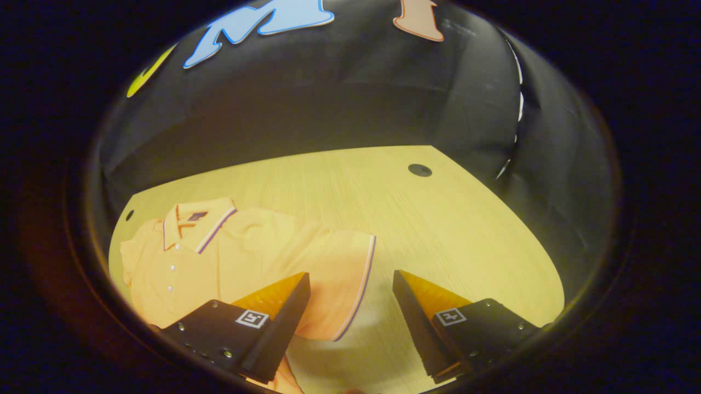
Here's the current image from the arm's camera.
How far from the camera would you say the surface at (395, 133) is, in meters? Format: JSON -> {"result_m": 0.410}
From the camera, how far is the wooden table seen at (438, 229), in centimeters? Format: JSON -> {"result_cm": 21.5}
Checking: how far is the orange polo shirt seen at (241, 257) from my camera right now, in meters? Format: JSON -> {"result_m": 0.172}
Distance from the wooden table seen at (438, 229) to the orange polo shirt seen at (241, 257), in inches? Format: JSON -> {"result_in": 10.1}
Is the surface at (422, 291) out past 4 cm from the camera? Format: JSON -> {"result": true}
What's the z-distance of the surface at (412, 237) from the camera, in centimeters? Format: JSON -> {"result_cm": 20.6}
